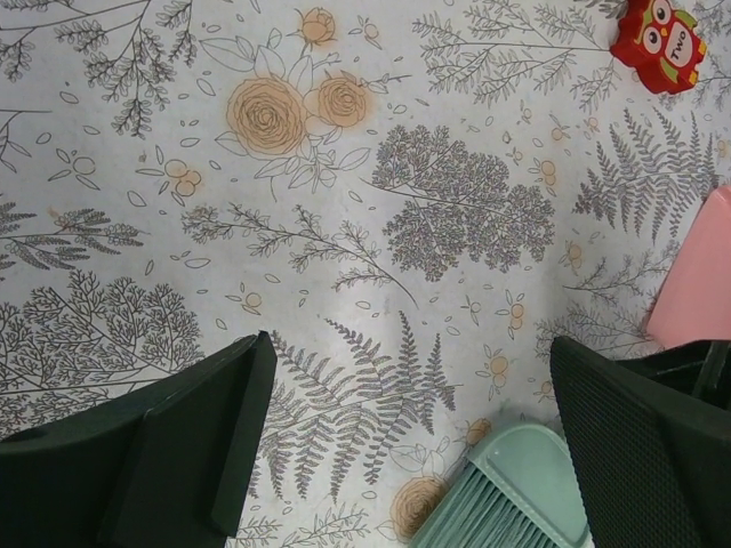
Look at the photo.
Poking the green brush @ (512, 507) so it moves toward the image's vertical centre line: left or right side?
right
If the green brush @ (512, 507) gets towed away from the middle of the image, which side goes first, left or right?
right
